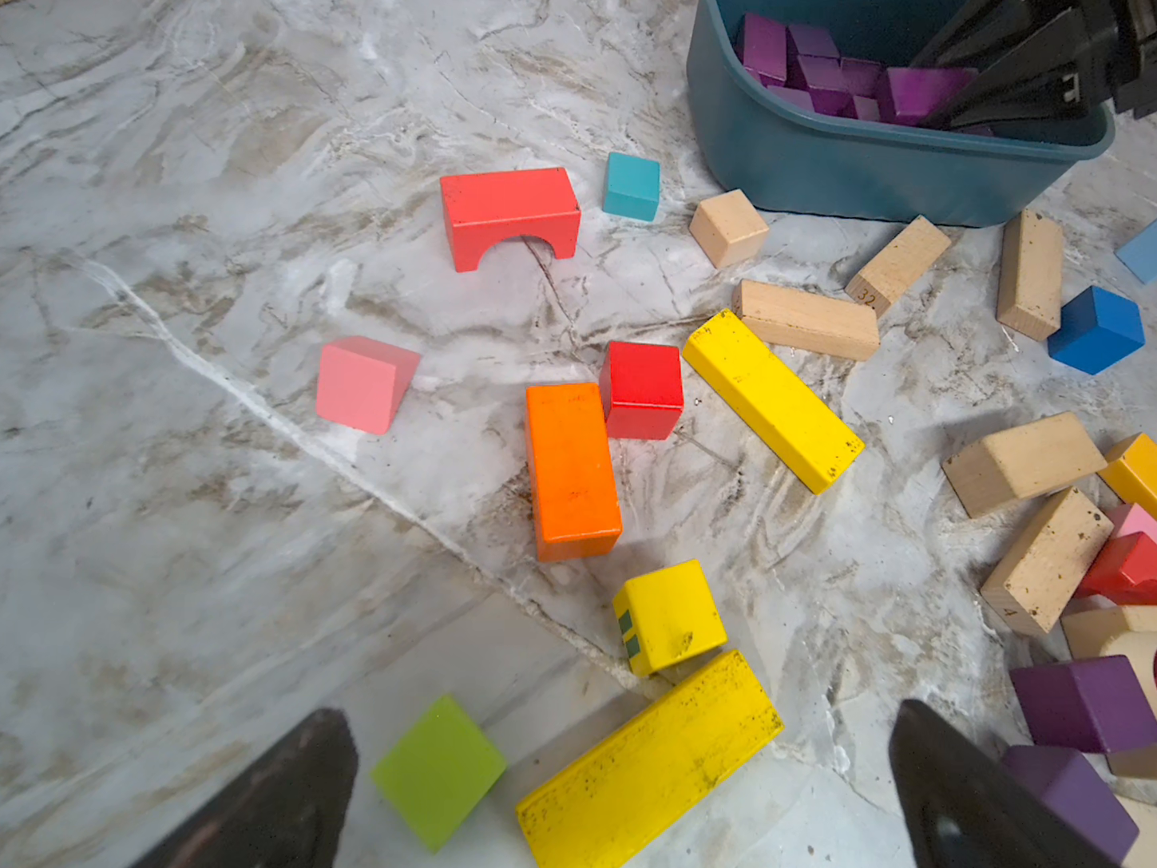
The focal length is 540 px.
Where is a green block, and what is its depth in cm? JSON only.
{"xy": [442, 766], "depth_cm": 16.3}
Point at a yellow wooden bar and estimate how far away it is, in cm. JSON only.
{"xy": [1145, 477], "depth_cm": 26.8}
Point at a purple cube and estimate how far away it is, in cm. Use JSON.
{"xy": [1055, 773], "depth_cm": 19.3}
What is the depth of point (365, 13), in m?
0.31
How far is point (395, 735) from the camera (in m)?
0.17
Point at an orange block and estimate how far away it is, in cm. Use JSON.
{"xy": [576, 500], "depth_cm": 18.7}
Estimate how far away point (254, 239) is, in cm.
23.4
